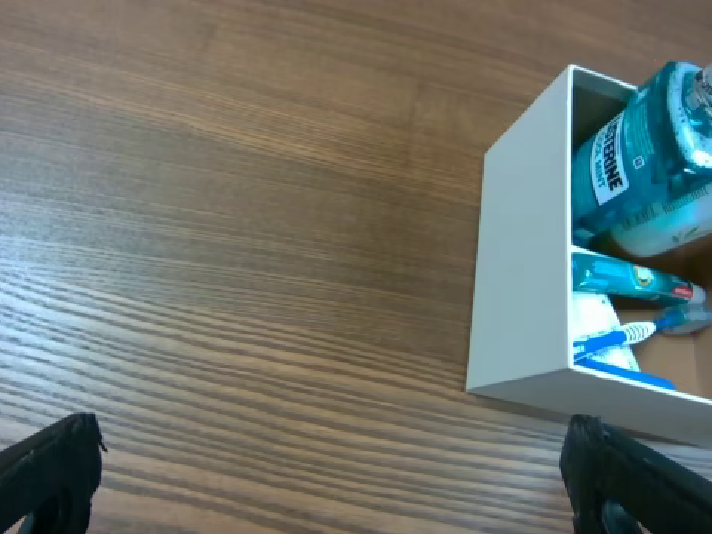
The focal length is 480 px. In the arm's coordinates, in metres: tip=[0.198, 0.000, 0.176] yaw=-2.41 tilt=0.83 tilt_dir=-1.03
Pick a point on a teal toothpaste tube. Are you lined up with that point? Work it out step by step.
Teal toothpaste tube: at (602, 273)
Spot straight below the gripper: (260, 444)
Offset right in the picture: about 0.215 m
Offset up in the picture: about 0.106 m
Picture right, in the arm's axes = (cos(yaw), sin(yaw)) = (cos(-2.41), sin(-2.41)) = (-0.744, -0.668)
Picture up, in the arm's axes = (-sin(yaw), cos(yaw)) = (0.668, -0.744)
Move = offset right * picture right + offset up * picture up = 0.215 * (-0.744, -0.668) + 0.106 * (0.668, -0.744) = (-0.089, -0.222) m
Target = tip + move = (0.198, 0.000) + (-0.089, -0.222) = (0.109, -0.222) m
Length of the move = sqrt((-0.089)^2 + (-0.222)^2) = 0.239 m
Lined up (within 0.02 m)? 0.239 >= 0.02, so no
